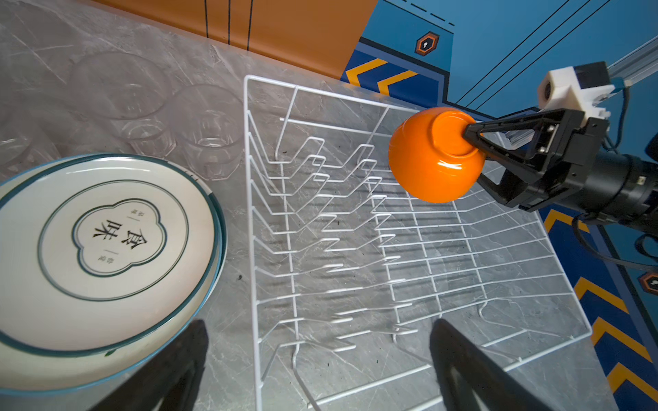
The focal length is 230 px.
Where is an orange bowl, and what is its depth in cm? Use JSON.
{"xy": [435, 163], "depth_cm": 25.7}
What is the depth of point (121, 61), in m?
0.338
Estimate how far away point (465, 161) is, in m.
0.250
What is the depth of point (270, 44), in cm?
45.4
